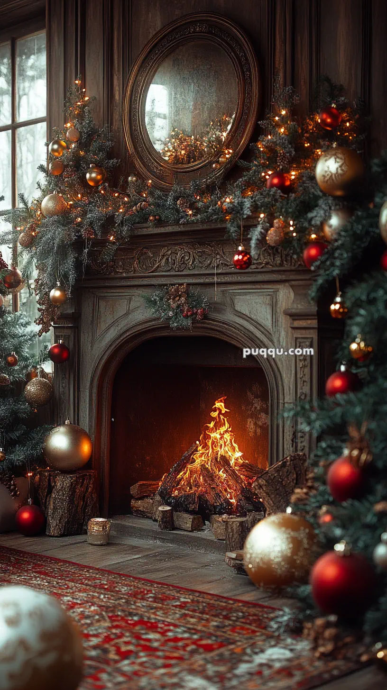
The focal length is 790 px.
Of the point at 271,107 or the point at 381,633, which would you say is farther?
the point at 271,107

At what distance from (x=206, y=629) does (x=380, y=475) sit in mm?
964

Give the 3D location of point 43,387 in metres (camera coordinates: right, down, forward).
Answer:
(-0.98, 0.28, 5.20)

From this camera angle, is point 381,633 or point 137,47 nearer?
point 381,633

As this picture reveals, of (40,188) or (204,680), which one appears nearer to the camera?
(204,680)

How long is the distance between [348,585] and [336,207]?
70.7 inches

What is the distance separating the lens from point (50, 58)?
5.50 meters

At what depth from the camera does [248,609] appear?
3.49 m

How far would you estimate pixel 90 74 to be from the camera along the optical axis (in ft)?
17.3

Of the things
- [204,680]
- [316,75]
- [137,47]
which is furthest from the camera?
[137,47]

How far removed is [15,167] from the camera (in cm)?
604

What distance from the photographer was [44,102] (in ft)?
19.2

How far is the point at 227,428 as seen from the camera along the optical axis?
5.16m

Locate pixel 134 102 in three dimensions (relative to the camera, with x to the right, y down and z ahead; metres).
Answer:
(-0.37, -1.53, 4.99)

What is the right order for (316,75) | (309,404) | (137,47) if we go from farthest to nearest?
(137,47) → (316,75) → (309,404)

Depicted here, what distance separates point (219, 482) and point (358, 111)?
2.30 meters

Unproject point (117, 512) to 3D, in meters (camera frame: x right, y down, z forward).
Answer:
(-0.50, 1.11, 5.23)

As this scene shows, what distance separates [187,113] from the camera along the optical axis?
4.78 metres

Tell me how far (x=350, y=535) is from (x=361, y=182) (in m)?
1.63

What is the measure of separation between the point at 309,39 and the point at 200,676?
3.24m

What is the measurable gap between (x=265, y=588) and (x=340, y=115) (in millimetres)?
2324

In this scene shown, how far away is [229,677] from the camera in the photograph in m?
2.70

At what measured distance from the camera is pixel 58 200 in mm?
4938
